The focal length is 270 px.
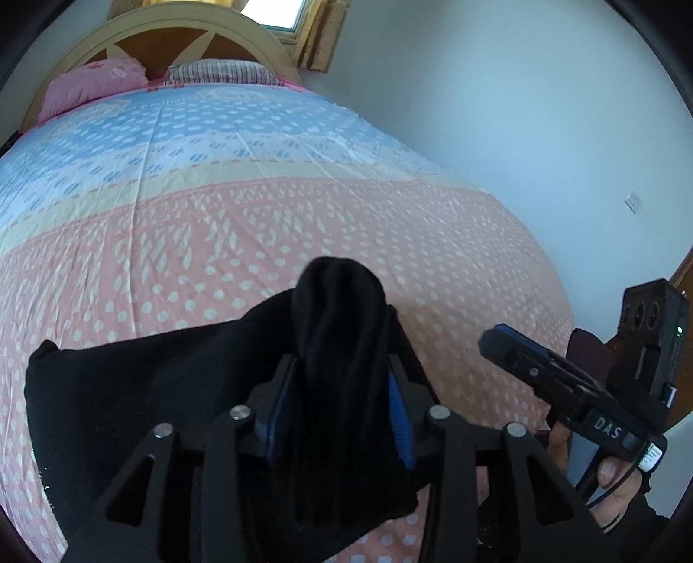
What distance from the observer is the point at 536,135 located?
853mm

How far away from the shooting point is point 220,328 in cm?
13.9

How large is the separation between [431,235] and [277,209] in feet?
0.715

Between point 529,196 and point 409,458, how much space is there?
1.433m

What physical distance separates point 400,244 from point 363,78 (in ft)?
6.766

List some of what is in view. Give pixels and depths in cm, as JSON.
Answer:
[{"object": "bed", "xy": [302, 195], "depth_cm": 34.1}, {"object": "black pants", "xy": [143, 389], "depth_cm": 10.6}]

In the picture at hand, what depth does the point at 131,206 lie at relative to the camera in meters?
0.241

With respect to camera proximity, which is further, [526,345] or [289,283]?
[289,283]

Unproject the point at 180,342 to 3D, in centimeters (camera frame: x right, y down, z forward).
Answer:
(-8.7, 2.5, 12.6)

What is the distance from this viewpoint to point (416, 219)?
0.388 m

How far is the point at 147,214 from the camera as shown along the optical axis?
0.791ft

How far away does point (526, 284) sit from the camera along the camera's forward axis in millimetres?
387

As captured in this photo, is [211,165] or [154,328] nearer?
[154,328]

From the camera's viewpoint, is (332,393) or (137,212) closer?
(332,393)

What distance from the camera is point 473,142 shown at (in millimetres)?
1160

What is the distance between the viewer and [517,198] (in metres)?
1.059

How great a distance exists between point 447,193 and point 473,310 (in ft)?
1.156

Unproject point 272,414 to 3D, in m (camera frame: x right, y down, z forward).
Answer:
(-0.021, 0.036, 0.075)
